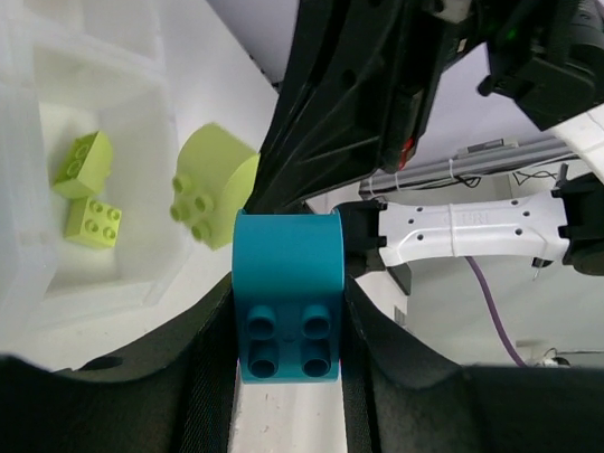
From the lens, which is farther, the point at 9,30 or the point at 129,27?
the point at 129,27

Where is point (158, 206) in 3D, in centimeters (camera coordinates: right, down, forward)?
(-11.3, -1.6, 34.7)

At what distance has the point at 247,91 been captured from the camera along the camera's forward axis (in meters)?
0.59

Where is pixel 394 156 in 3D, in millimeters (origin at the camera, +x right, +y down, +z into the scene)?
(46, -35, 217)

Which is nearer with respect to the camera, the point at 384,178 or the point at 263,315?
the point at 263,315

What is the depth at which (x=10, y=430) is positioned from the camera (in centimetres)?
3.6

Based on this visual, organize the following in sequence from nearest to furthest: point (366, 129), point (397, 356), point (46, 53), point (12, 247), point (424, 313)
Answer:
point (397, 356) → point (366, 129) → point (12, 247) → point (46, 53) → point (424, 313)

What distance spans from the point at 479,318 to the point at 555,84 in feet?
6.23

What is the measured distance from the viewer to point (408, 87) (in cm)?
19.5

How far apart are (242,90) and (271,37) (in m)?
0.10

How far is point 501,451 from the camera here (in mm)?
32

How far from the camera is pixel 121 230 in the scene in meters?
0.37

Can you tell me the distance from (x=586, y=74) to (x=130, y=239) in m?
0.34

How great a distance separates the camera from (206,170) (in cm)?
20.1

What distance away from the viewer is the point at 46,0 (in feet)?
1.15

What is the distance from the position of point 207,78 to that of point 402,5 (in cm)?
39.6

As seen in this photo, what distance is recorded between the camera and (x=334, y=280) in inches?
4.77
